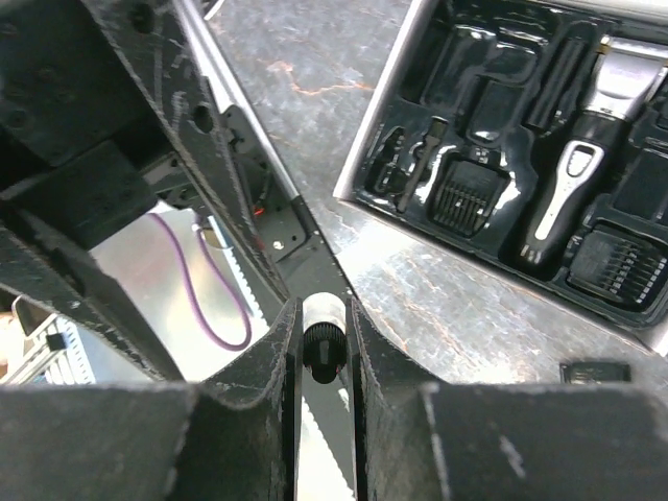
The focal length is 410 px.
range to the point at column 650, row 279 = 27.8 cm
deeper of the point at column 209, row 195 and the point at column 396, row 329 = the point at column 396, row 329
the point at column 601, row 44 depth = 29.3 cm
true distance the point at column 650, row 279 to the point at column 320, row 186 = 30.5 cm
